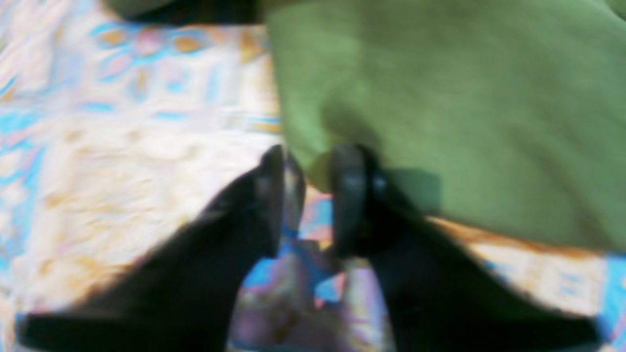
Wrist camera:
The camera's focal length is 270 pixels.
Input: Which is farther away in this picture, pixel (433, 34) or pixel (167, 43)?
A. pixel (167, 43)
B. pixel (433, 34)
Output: A.
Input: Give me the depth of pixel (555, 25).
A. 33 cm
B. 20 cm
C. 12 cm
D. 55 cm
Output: C.
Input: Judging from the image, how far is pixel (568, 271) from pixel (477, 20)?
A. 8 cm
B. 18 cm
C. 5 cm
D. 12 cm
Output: D.
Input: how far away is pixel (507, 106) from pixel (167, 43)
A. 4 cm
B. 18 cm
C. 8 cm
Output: B.
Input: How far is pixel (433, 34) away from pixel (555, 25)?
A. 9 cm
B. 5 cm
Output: B.
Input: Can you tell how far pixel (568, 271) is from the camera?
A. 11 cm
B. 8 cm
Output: A.
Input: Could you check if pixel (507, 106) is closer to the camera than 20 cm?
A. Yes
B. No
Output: A.
